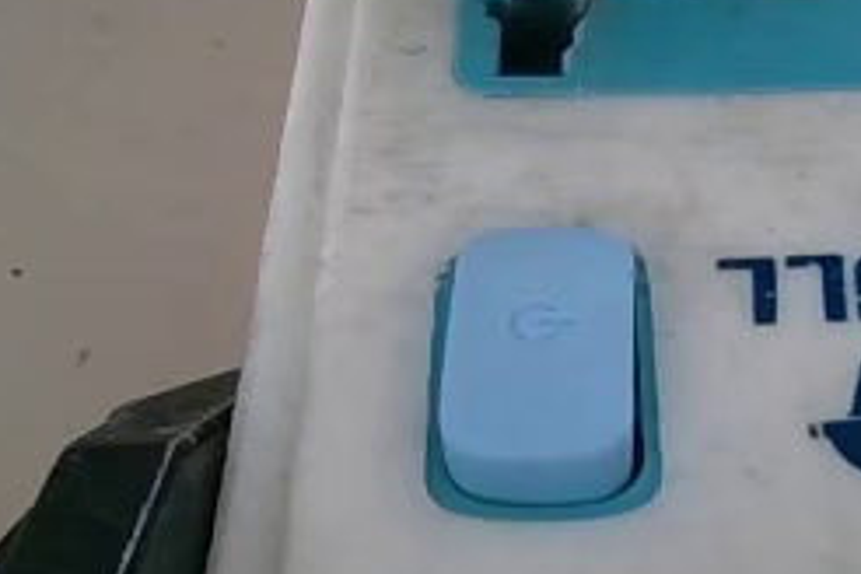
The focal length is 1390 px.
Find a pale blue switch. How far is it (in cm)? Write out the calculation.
Location: (537, 337)
Edges: (442, 367), (635, 367)
Size in pixels = 635 - 442 = 193 px
Real size ~ 1.1 cm
Distance = focal length * real size / size in pixels = 1390 * 1.1 / 193 = 7.9 cm
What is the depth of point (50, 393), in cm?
13.4
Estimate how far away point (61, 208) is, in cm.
15.1
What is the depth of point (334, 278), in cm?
8.6
